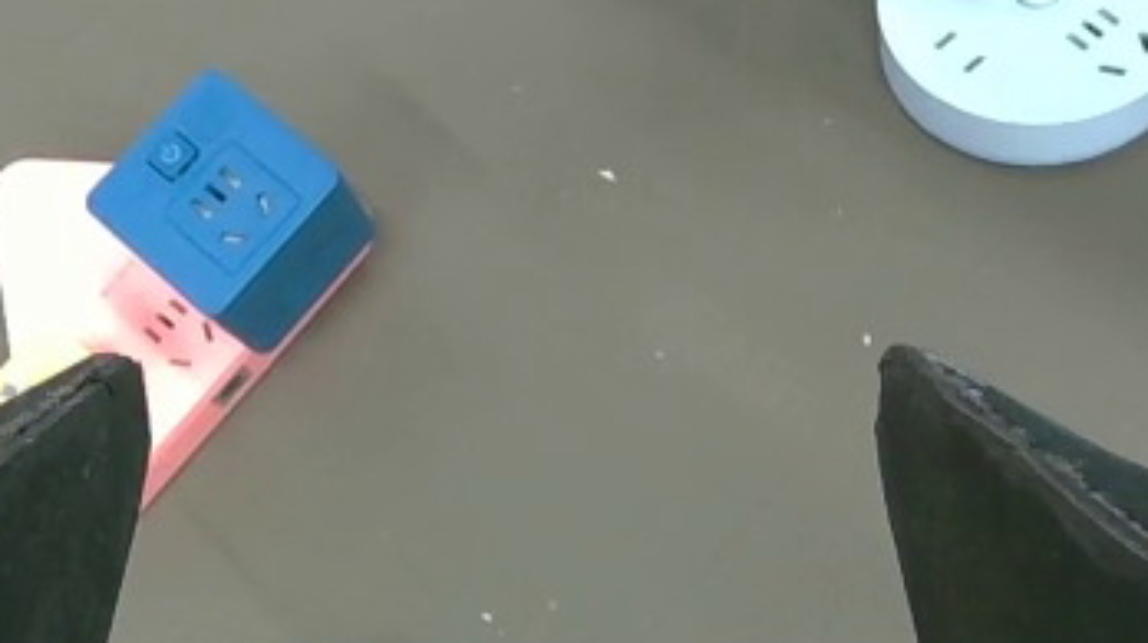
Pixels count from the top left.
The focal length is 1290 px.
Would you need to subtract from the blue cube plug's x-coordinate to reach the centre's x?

no

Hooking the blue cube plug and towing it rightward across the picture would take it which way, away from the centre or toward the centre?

toward the centre

